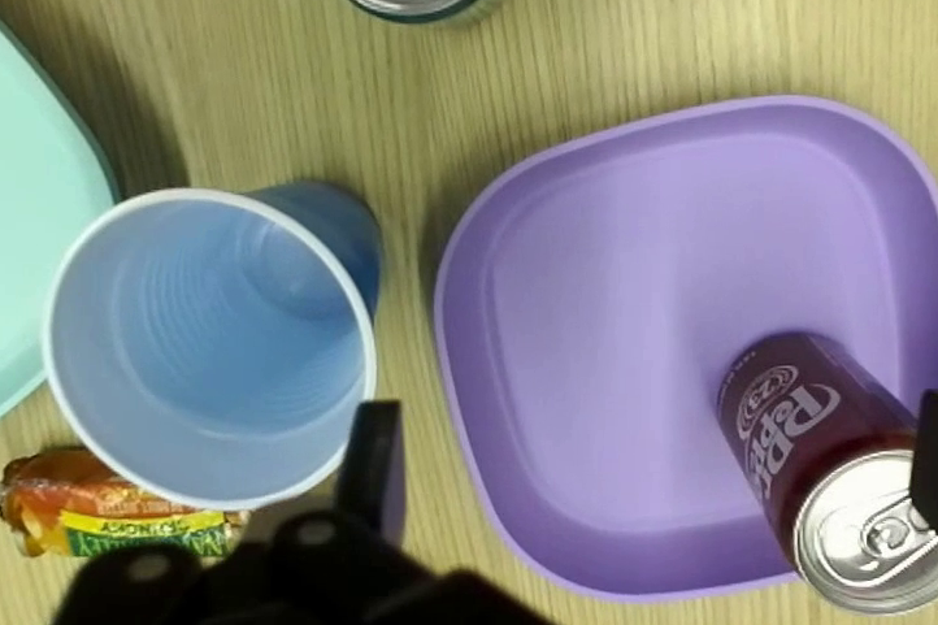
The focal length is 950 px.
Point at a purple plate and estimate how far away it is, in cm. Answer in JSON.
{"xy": [603, 260], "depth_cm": 36.3}
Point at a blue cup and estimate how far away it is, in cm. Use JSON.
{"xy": [213, 351], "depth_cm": 32.6}
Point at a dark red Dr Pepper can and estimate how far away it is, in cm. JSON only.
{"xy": [785, 429], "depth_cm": 30.1}
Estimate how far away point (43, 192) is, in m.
0.365
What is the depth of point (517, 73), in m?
0.343
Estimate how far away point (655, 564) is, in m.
0.395
